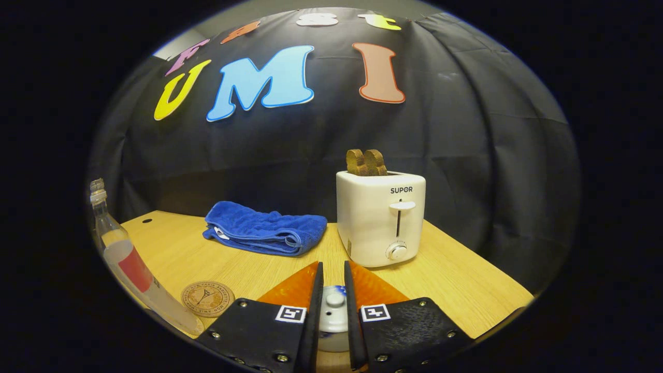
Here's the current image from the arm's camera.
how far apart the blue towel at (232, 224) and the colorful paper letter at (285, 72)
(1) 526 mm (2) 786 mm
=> 1
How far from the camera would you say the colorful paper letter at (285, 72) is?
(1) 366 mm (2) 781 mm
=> 1
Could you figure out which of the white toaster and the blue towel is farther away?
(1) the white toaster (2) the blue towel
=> 2
